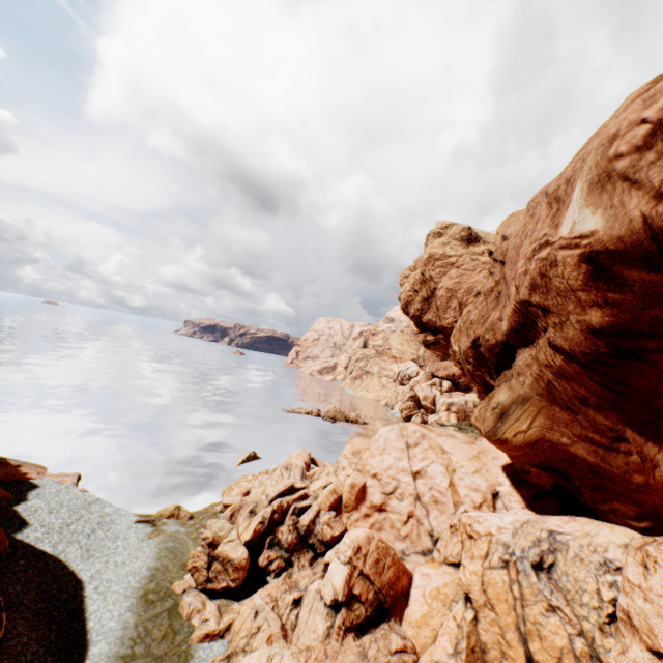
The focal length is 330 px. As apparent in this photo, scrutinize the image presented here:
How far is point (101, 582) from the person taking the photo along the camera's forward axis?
16.7m

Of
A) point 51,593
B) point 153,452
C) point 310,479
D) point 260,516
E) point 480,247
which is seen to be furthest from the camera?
point 480,247

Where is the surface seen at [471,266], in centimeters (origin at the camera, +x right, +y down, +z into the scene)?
(2005, -925, 4734)

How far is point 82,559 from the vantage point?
706 inches

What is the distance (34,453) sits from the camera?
31000 millimetres

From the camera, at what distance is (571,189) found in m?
10.8

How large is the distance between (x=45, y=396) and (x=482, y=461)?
5751 centimetres

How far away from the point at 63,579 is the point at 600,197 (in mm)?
26958

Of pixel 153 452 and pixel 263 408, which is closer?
pixel 153 452

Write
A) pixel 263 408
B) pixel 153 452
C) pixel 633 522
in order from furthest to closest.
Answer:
pixel 263 408, pixel 153 452, pixel 633 522

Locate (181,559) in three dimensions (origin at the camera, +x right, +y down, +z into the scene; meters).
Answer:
(-8.94, 13.64, 19.80)

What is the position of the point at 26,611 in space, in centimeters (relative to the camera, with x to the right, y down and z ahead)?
(-1284, 1179, 1395)

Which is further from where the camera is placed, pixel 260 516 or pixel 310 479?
pixel 310 479

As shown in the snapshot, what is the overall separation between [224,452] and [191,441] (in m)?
4.68

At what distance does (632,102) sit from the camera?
1034cm

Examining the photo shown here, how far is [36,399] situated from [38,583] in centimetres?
4044

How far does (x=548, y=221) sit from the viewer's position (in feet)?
37.1

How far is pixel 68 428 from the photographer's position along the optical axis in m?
38.2

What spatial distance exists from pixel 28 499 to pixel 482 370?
2974 centimetres

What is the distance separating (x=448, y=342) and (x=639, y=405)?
41081mm

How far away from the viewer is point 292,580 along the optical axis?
18.8 metres

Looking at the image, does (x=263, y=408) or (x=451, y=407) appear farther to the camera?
(x=451, y=407)

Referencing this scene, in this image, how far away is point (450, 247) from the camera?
5725cm
